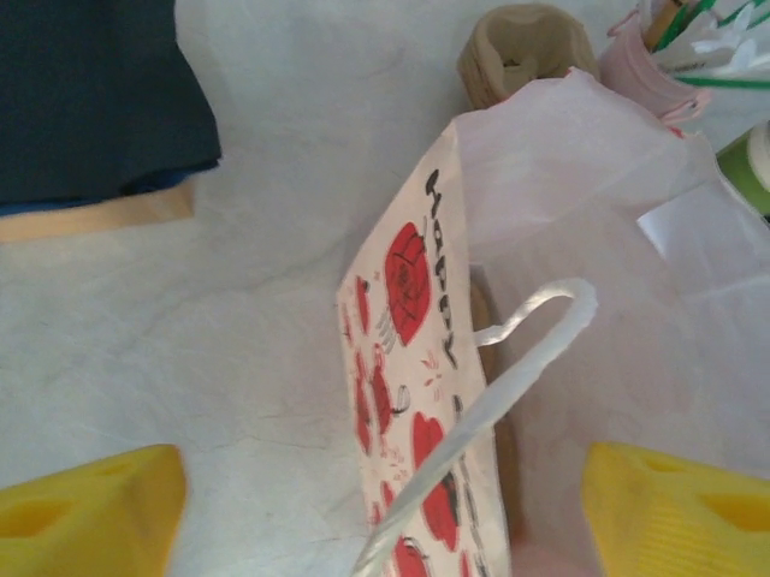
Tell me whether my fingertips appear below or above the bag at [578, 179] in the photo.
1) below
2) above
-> 1) below
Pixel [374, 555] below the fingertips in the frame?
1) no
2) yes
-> 2) yes
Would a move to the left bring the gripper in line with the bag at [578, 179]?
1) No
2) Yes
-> 1) No
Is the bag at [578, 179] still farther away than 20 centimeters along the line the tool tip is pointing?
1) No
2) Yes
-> 1) No
